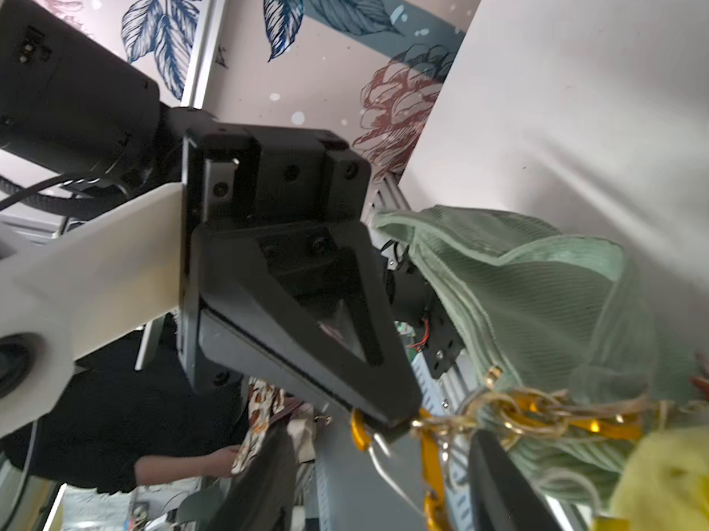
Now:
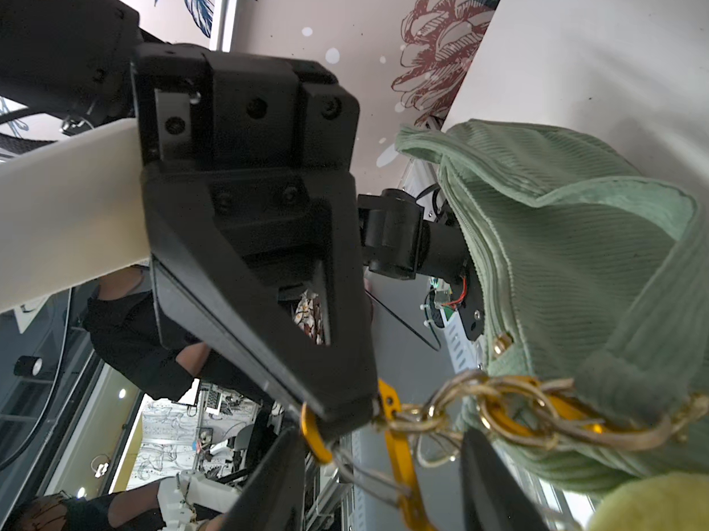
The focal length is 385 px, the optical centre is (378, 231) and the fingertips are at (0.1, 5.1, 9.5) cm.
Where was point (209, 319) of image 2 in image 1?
[265, 356]
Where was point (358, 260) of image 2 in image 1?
[382, 296]
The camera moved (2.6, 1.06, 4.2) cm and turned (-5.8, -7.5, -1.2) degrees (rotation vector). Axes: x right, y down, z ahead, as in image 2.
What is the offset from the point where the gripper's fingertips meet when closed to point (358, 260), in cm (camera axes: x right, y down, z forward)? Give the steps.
In image 1: (382, 296)
Lens distortion: small
Corrected for the turn = (382, 296) rotated by (5.8, 7.5, 1.2) degrees = (431, 257)
Disparity in x = 431 − 358 = 73 px
Pixels from centre = 431 − 378 = 53 px
Depth = (focal length × move right − pixels from centre × move ahead) / disparity = (385 × 2.6 − 53 × 4.2) / 73 = (1001 − 222.6) / 73 = 778.4 / 73 = 10.7 cm
Right of the camera = (x − centre x) × depth / focal length = (358 − 378) × 10.7 / 385 = -0.6 cm
Down from the camera = (y − centre y) × depth / focal length = (260 − 231) × 10.7 / 385 = 0.8 cm
From the fingertips = (right, down, depth) − fingertips = (-0.6, 0.8, 10.7) − (0.1, 5.1, 9.5) = (-0.7, -4.3, 1.2) cm
Would the fingertips close on that exact spot? no
